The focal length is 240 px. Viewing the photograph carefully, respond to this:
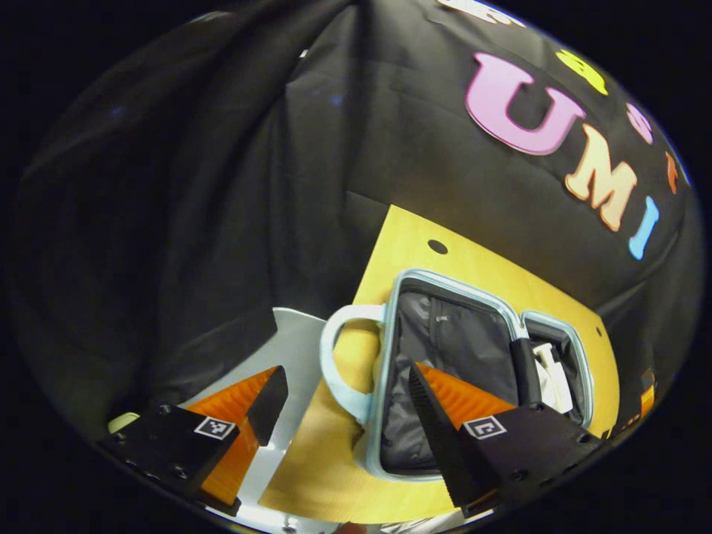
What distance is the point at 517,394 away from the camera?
22.4 centimetres

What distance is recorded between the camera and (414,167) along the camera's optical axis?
22.29 inches

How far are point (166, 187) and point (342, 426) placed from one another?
1.835 ft

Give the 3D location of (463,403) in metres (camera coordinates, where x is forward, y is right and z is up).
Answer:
(0.086, 0.051, -0.071)

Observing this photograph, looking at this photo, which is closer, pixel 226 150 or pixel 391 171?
pixel 226 150

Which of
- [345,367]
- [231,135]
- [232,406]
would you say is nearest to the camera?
[232,406]

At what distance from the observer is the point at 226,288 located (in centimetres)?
64.3

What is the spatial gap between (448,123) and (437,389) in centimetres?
62.5

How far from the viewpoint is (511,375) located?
251 millimetres

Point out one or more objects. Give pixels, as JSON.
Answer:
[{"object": "single looped handle", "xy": [340, 363]}]

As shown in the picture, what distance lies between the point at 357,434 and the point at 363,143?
670mm

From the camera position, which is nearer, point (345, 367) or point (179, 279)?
point (345, 367)

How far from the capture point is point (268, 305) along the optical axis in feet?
2.782

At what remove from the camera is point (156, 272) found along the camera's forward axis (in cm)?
41.1

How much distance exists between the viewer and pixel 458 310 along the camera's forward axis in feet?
1.101

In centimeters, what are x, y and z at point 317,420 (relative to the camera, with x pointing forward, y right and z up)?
(18.3, -3.6, -16.8)

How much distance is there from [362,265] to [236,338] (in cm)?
55.4

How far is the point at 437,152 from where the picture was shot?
20.47 inches
